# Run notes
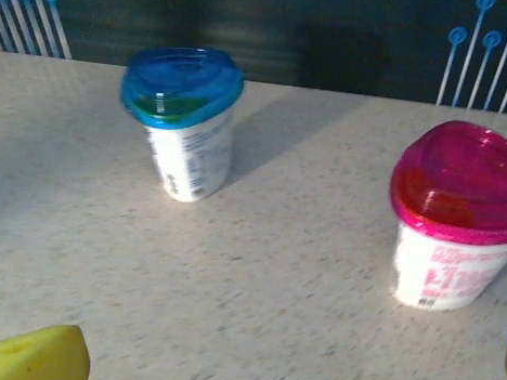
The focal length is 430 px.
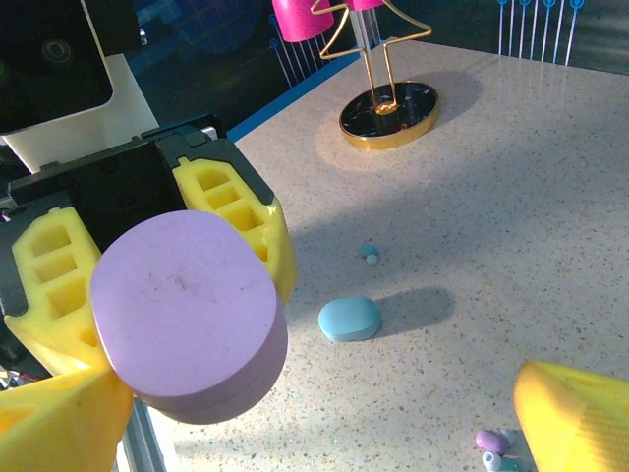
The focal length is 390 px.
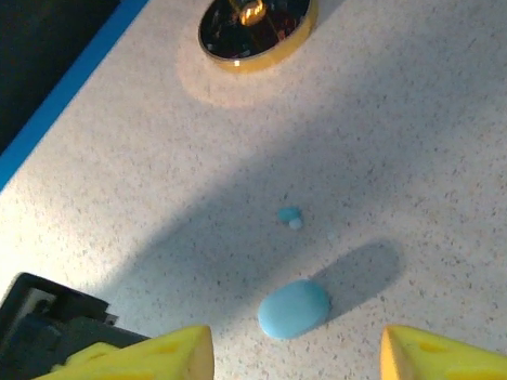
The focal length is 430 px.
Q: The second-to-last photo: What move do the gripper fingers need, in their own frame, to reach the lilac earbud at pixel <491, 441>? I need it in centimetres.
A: 12.5 centimetres to the right, 18.1 centimetres down and 11.6 centimetres forward
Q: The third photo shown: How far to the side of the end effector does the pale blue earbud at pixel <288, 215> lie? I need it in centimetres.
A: 0.4 centimetres to the left
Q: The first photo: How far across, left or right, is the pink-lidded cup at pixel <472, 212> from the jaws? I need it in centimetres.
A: 9.7 centimetres to the right
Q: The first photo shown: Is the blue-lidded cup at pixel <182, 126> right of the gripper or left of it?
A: left
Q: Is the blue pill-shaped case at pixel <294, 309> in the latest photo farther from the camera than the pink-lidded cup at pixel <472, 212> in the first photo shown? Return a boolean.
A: true
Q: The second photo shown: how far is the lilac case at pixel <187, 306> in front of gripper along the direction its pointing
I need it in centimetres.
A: 0.5 centimetres
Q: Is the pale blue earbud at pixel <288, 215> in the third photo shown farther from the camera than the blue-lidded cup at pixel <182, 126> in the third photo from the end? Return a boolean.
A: true
